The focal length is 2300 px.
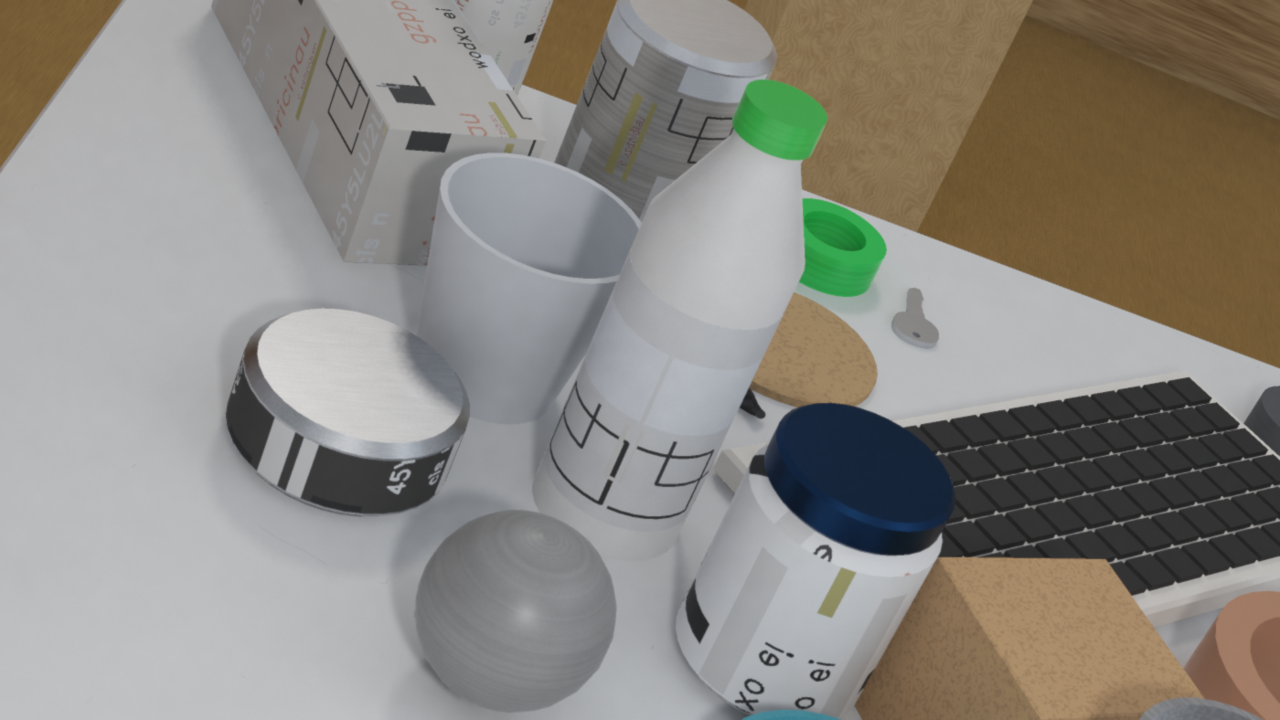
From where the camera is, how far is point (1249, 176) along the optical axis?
3.563m

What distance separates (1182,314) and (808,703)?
2.400m

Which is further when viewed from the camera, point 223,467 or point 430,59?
point 430,59

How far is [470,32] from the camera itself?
1.009 meters

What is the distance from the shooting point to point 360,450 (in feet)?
2.641

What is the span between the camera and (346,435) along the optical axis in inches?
31.67

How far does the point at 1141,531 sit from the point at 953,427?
9.0 cm

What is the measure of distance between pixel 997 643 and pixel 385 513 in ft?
0.727

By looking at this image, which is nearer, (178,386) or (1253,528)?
(178,386)

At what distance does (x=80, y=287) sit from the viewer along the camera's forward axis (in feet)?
2.882

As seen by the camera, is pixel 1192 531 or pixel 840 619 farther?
pixel 1192 531

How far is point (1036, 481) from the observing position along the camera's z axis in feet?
3.199

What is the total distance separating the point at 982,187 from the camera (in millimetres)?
3199

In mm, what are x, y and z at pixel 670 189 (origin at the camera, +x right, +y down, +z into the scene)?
(11, -60, 806)

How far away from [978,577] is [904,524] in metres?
0.047

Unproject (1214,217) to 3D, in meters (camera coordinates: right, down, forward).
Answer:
(0.846, -0.209, 3.393)

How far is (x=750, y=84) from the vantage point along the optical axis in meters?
0.787
